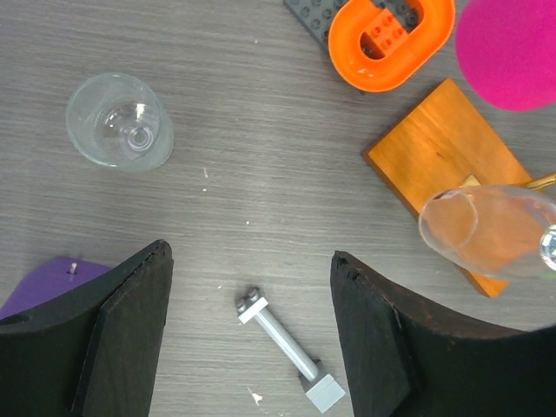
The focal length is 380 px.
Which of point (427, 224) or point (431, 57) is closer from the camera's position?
point (427, 224)

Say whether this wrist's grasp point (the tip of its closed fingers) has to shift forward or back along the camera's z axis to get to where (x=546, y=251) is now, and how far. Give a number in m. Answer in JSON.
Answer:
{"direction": "forward", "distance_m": 0.037}

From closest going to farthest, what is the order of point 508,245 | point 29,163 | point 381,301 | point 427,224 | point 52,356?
point 52,356 → point 381,301 → point 508,245 → point 427,224 → point 29,163

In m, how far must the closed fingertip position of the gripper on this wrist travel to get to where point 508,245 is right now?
0.14

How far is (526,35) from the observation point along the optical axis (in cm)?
19.2

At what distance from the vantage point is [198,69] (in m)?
0.38

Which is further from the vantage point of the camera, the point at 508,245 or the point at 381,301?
the point at 508,245

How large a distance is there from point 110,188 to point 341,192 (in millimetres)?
239

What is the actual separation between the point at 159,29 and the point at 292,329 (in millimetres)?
339

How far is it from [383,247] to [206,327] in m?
0.21

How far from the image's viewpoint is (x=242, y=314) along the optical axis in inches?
14.29

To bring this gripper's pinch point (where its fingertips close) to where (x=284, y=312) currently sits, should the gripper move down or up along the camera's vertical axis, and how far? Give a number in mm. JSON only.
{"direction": "down", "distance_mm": 92}

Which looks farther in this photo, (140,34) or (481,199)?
(140,34)

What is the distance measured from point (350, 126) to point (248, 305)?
0.21 m

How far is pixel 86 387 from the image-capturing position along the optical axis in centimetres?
7.1

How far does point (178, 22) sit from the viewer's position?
373mm

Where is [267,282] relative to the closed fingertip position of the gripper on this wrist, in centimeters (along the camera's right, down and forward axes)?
(-0.1, 6.0, 24.9)

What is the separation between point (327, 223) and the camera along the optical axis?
15.94 inches

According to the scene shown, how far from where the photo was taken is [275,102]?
39.1 centimetres

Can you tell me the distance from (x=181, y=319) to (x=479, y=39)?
0.34 meters

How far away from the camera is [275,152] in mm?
393

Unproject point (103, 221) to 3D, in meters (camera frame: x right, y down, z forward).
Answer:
(-0.176, 0.014, 0.369)

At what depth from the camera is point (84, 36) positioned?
35.9 cm

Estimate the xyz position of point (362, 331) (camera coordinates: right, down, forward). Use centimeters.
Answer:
(2.3, 3.3, 10.3)

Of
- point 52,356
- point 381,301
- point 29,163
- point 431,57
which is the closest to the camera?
point 52,356

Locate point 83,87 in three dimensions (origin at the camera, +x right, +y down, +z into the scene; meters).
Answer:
(-0.137, -0.086, 0.257)

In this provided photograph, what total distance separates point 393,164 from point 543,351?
364 mm
